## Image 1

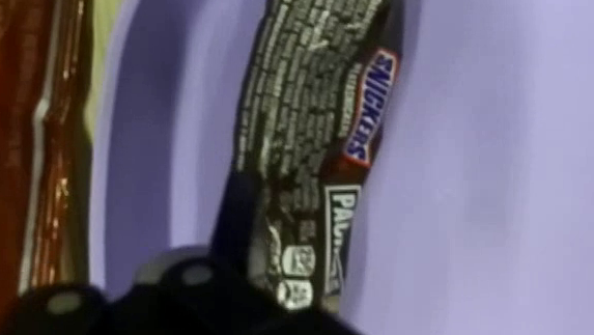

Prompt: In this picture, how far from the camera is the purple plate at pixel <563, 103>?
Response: 210 mm

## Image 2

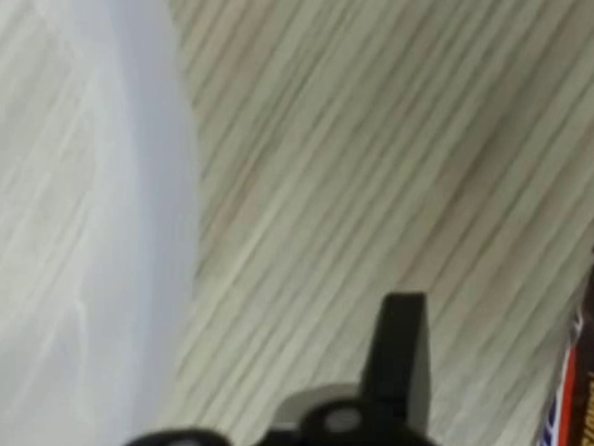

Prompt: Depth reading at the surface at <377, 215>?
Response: 212 mm

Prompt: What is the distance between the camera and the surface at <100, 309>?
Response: 229 mm

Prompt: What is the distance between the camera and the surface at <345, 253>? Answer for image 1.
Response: 199 mm

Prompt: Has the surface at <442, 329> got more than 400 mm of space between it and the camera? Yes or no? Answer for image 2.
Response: no

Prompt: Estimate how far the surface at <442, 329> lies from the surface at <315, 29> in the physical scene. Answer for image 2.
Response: 74 mm

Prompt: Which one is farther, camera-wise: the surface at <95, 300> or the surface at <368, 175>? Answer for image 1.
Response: the surface at <368, 175>

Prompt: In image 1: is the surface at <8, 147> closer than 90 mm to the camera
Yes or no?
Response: no

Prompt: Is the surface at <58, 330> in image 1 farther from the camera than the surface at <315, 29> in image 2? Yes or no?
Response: no

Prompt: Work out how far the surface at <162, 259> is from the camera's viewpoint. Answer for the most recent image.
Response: 147 mm

